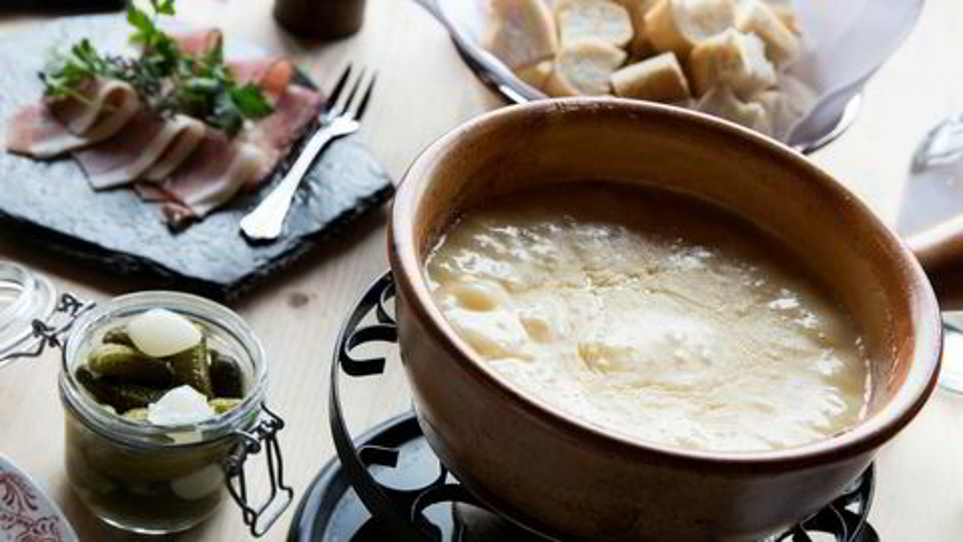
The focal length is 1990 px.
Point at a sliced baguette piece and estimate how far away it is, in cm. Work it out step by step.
Pixel: (731, 65)
Endpoints: (689, 63), (771, 65)
Size in pixels = sqrt((771 - 689)**2 + (65 - 63)**2) = 82 px
Physical size ~ 4.5 cm
Depth = focal length * physical size / size in pixels = 1990 * 4.5 / 82 = 109.2 cm
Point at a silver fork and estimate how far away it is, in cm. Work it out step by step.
Pixel: (330, 131)
Endpoints: (251, 239), (372, 71)
Size in pixels = sqrt((372 - 251)**2 + (239 - 71)**2) = 207 px
Physical size ~ 11.3 cm
Depth = focal length * physical size / size in pixels = 1990 * 11.3 / 207 = 108.6 cm
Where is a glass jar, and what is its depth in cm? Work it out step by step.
Pixel: (145, 450)
Endpoints: (127, 528), (191, 296)
Size in pixels = sqrt((191 - 127)**2 + (528 - 296)**2) = 241 px
Physical size ~ 10.3 cm
Depth = focal length * physical size / size in pixels = 1990 * 10.3 / 241 = 85.0 cm
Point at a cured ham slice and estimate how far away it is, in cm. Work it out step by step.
Pixel: (217, 151)
Endpoints: (163, 209), (322, 97)
Size in pixels = sqrt((322 - 163)**2 + (209 - 97)**2) = 194 px
Physical size ~ 10.4 cm
Depth = focal length * physical size / size in pixels = 1990 * 10.4 / 194 = 106.7 cm
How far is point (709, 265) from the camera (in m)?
0.817
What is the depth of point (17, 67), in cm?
109.9
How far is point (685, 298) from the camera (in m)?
0.798
